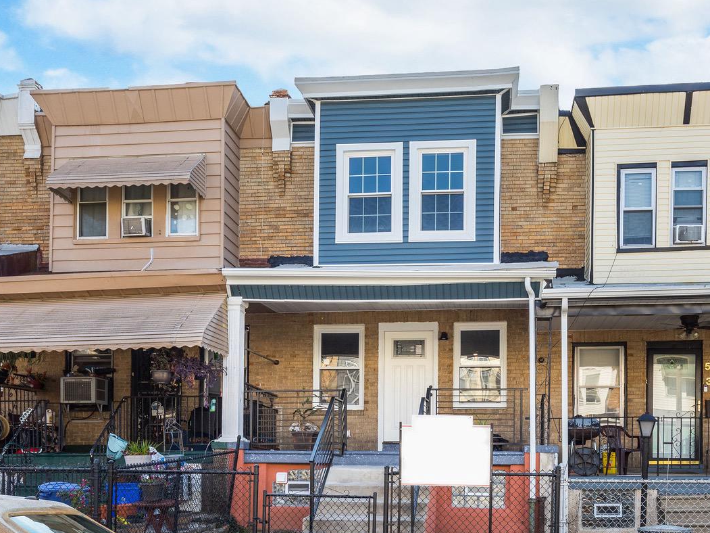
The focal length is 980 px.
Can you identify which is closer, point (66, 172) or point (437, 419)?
point (437, 419)

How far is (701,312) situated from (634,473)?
304 cm

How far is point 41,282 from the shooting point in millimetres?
15859

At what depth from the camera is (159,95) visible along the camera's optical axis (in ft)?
54.7

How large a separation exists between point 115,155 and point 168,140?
986 mm

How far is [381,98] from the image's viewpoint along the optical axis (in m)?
16.4

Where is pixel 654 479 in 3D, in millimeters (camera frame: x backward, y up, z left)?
(-10112, -2254, -3176)

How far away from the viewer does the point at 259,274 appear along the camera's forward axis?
15.0 meters

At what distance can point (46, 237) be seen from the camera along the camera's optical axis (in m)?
18.2

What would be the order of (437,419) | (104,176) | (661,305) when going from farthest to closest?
(104,176) > (661,305) > (437,419)

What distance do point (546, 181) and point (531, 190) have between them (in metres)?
0.30

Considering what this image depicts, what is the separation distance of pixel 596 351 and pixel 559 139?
144 inches

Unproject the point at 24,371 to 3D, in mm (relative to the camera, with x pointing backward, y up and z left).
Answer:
(-17350, -1830, 5729)

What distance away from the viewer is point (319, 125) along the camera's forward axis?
16656 mm

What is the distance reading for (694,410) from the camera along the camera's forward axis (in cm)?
1610

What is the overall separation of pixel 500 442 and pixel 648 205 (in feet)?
14.8

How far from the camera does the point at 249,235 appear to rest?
684 inches

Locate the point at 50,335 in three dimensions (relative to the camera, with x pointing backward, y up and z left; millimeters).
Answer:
(-14986, -1052, 4559)

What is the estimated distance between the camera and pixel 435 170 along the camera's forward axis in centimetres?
1629

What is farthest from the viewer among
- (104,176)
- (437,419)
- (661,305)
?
(104,176)

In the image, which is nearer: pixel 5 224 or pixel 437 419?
pixel 437 419

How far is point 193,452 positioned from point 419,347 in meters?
4.49

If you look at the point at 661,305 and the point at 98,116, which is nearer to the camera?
the point at 661,305
